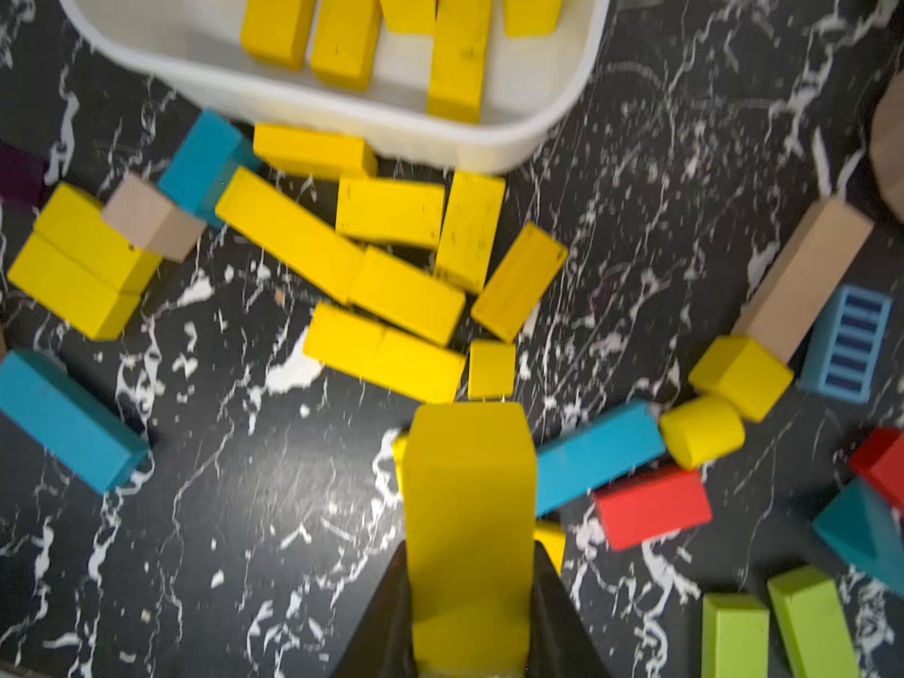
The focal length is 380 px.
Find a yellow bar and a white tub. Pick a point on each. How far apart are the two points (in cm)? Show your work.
Yellow bar: pixel (256, 208), depth ~ 21.5 cm
White tub: pixel (173, 38), depth ~ 21.3 cm
Gap in the image plane ~ 9.9 cm
Depth gap = 21.5 - 21.3 = 0.2 cm
Distance = sqrt(gap in the image plane**2 + depth gap**2) = sqrt(9.9**2 + 0.2**2) = 9.9 cm
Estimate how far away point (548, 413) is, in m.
0.231
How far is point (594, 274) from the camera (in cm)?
23.0
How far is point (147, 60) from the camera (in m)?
0.163
